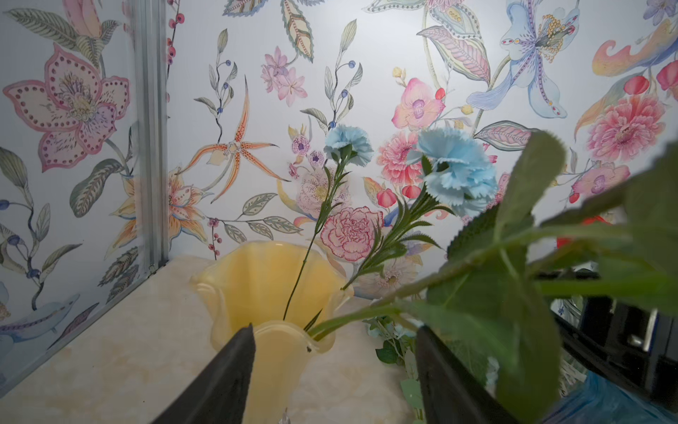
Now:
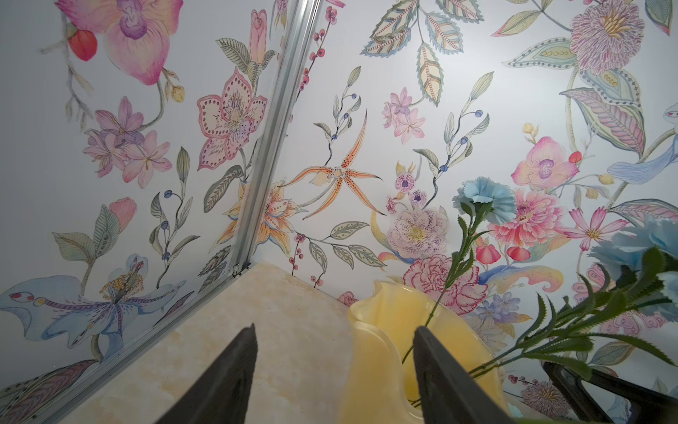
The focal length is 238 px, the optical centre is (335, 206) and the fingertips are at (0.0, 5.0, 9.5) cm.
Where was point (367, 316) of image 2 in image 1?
[219, 276]
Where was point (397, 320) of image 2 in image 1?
[273, 274]
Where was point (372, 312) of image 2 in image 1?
[226, 272]
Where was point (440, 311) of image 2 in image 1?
[312, 255]
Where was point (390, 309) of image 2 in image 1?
[262, 265]
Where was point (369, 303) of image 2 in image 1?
[220, 264]
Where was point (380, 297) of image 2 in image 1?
[239, 257]
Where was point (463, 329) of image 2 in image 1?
[326, 267]
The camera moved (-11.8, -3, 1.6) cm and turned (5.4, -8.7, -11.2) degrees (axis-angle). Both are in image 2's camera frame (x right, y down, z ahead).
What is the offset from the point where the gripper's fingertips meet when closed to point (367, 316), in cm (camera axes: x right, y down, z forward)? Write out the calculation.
Match in image 1: (219, 276)
Lens distortion: small
With the camera's turn undone = (219, 276) rotated by (-5.4, 8.7, 11.2) degrees = (246, 276)
Disparity in x = 246 - 367 = -121 px
Pixels from centre = 246 - 335 = -89 px
Depth = (focal length * move right - pixels from centre * move ahead) / disparity = (238 * (-11.8) - (-89) * 1.6) / (-121) = (-2808.4 - (-142.4)) / (-121) = -2666 / (-121) = 22.0 cm
Right of the camera ~ 2.9 cm
Down from the camera ~ 9.5 cm
From the fingertips = (right, down, depth) - fingertips = (2.9, 9.5, 22.0) - (0.0, 5.0, 9.5) = (2.9, 4.5, 12.5) cm
If I closed now, would that point be between the fingertips? no
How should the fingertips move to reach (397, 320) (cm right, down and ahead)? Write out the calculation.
Match in image 1: (273, 274)
Lens distortion: small
With the camera's turn undone = (273, 274) rotated by (-5.4, 8.7, 11.2) degrees = (295, 286)
Disparity in x = 295 - 397 = -102 px
Pixels from centre = 295 - 335 = -40 px
Depth = (focal length * move right - pixels from centre * move ahead) / disparity = (238 * (-11.8) - (-40) * 1.6) / (-102) = (-2808.4 - (-64)) / (-102) = -2744.4 / (-102) = 26.9 cm
Right of the camera ~ 7.0 cm
Down from the camera ~ 12.1 cm
From the fingertips = (right, down, depth) - fingertips = (7.0, 12.1, 26.9) - (0.0, 5.0, 9.5) = (7.0, 7.1, 17.4) cm
If I closed now, would that point be between the fingertips? no
